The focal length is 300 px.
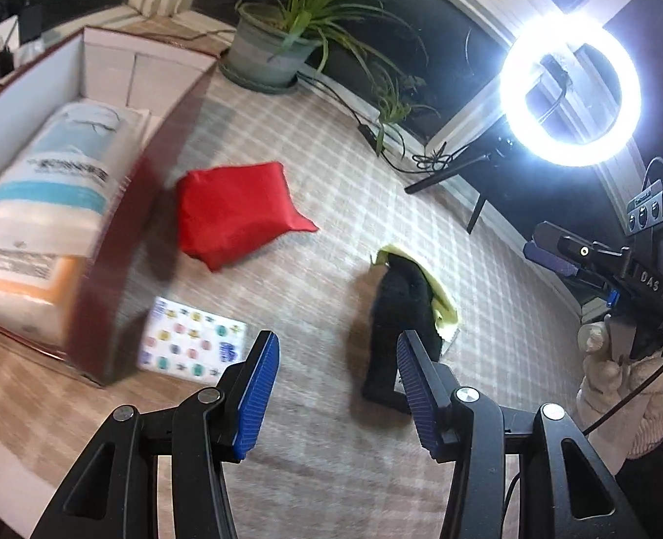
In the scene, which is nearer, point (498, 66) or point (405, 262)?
point (405, 262)

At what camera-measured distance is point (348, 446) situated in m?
0.239

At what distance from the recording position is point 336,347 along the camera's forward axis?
285 millimetres

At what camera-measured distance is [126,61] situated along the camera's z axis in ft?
0.720

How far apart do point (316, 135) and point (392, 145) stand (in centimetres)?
20.1

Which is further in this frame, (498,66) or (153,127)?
(498,66)

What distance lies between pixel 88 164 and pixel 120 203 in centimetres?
9.4

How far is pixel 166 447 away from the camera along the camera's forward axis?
6.4cm

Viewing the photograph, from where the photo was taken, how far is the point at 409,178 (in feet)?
1.765

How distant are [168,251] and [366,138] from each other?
424mm

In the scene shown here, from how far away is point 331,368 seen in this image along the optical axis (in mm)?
272

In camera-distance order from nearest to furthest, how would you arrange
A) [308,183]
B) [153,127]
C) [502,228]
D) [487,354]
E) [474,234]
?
1. [153,127]
2. [308,183]
3. [487,354]
4. [474,234]
5. [502,228]

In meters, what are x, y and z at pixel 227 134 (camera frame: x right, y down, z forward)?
(-0.134, -0.171, 0.343)

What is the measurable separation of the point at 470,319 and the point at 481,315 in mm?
43

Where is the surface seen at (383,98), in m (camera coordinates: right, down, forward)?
(0.090, -0.298, 0.462)

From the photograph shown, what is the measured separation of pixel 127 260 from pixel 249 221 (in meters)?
0.105

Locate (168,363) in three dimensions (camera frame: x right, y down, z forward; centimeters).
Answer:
(-11.0, 6.4, 17.4)

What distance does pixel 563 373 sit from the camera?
1.872ft

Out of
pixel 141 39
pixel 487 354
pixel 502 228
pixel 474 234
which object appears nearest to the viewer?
pixel 141 39

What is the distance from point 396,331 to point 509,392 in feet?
0.968

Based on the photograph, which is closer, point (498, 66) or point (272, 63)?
point (272, 63)

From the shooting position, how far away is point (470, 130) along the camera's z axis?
1.670 ft

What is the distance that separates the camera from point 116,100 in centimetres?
25.9
